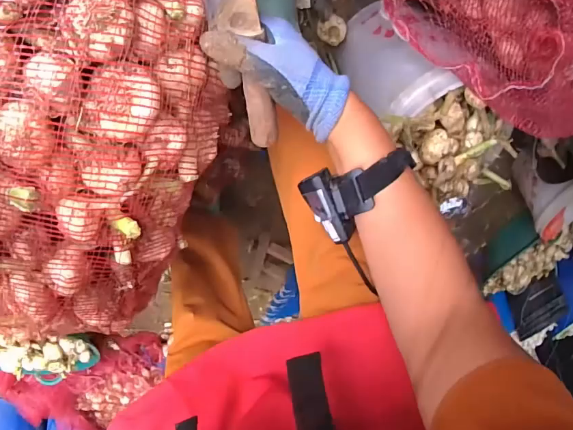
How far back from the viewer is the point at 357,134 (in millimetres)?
336

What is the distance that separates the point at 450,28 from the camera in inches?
17.98

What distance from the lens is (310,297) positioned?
487 mm

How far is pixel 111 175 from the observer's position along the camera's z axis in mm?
294

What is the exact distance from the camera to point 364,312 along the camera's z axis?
426mm

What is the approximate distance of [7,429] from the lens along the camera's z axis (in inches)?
80.11

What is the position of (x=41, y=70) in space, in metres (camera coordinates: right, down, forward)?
(-0.160, -0.098, 0.233)

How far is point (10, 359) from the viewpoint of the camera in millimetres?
1082

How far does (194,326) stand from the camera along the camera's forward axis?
61.2cm

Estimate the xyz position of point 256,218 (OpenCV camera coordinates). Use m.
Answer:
(-0.077, 0.009, 1.085)

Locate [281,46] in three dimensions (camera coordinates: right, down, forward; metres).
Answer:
(0.001, -0.134, 0.320)

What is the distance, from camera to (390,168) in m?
0.337
